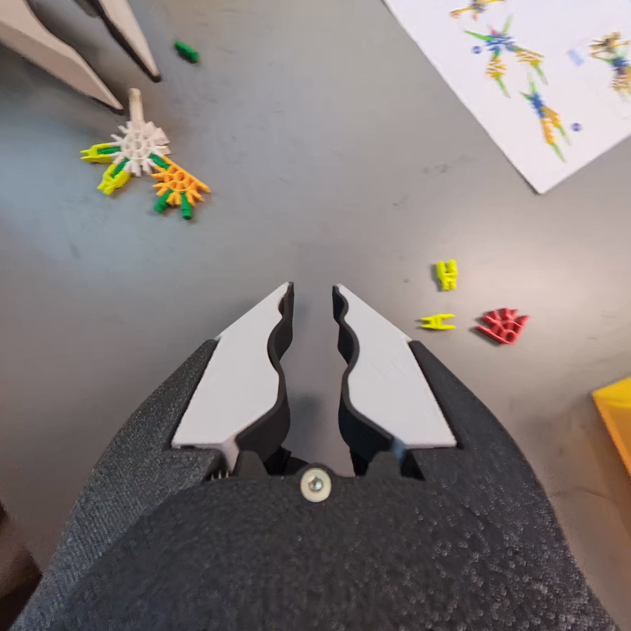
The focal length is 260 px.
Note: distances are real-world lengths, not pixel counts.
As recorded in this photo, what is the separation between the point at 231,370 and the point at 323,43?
245 mm

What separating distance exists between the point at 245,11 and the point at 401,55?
0.393 ft

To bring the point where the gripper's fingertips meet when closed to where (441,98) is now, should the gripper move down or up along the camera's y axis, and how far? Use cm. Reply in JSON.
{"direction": "up", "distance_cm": 14.1}

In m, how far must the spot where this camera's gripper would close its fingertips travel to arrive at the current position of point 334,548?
0.121

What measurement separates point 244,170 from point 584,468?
294 millimetres

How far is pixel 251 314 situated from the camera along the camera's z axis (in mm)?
109

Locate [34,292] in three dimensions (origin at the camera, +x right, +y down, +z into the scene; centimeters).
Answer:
(-18.6, -1.5, 17.5)

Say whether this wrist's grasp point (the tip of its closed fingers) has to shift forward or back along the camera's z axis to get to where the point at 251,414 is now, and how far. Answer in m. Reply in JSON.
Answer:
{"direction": "back", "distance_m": 0.083}

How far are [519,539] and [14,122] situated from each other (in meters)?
0.335

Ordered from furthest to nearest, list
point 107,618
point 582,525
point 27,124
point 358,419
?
point 27,124 → point 582,525 → point 358,419 → point 107,618

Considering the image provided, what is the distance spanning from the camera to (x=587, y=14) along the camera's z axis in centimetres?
19.4

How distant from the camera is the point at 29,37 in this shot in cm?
13.2

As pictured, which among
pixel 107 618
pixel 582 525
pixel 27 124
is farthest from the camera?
pixel 27 124

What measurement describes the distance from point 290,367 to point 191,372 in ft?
0.306

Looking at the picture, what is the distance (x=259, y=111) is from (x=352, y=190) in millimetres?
88

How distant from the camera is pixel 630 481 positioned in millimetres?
165

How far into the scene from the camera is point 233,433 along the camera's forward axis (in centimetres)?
6.5

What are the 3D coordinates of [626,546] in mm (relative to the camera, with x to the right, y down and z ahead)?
(189, 140, 161)

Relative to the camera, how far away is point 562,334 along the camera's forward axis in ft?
0.570

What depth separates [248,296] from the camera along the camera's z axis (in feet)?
0.577

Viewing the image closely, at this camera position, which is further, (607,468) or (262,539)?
(607,468)

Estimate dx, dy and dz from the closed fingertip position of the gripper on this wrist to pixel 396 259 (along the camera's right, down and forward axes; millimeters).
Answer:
(55, -24, 26)

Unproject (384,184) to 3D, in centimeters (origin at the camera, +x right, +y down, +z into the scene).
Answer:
(4.7, -9.1, 18.4)

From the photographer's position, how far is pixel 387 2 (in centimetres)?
19.6

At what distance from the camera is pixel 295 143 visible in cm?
18.6

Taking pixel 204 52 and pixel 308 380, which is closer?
pixel 308 380

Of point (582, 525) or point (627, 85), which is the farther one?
point (627, 85)
